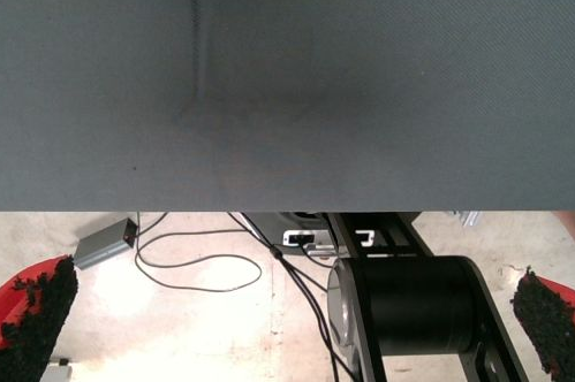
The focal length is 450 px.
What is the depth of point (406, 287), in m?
0.543
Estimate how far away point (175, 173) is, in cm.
22.9
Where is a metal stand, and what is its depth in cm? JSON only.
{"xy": [401, 299], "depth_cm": 53.5}
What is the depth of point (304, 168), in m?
0.230
